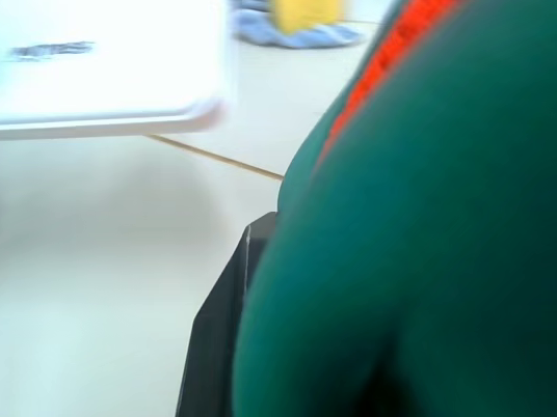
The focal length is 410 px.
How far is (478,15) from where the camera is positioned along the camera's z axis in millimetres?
51

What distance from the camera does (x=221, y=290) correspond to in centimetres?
7.2

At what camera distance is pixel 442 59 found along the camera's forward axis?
5.3 cm

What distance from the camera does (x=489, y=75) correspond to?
51 mm

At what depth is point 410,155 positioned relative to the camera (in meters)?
0.054

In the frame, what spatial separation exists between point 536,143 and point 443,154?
1.1cm

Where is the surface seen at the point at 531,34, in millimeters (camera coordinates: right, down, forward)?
(31, -21, 49)

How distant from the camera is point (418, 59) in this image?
54 millimetres

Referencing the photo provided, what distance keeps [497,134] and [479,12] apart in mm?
16

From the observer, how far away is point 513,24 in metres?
0.050

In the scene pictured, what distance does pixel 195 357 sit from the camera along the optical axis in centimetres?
6.5

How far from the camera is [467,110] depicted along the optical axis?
0.051m

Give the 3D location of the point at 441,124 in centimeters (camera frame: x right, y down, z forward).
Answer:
(2.1, -1.1, 5.3)

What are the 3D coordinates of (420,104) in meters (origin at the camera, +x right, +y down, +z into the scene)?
(0.019, -0.014, 0.054)
